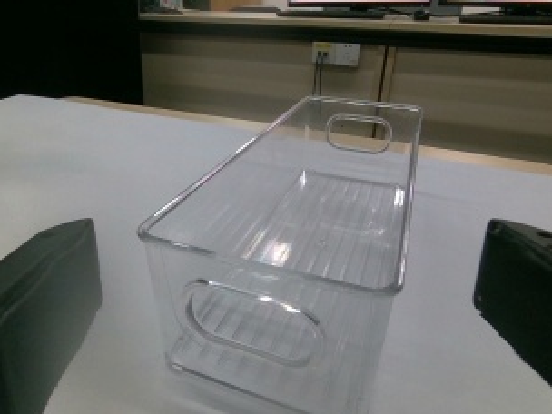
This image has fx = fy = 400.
1. The spot at pixel (485, 124) — depth? (in millimeters) Just the number.
1423
2. Depth-wise, which is further back, the spot at pixel (331, 322) or the spot at pixel (291, 169)?
spot at pixel (291, 169)
3. Next, the distance between the spot at pixel (491, 93) and the spot at pixel (527, 189). (in millimeters) Just the number.
1174
4. Give me the difference in range between the spot at pixel (75, 84) and the spot at pixel (483, 186), the first being farther. (in millimeters) Just the number.
771
5. the depth at the spot at pixel (527, 189)? (in millimeters) Just the number.
372
6. depth from camera for the spot at pixel (491, 93)
(in millimeters) Just the number.
1371
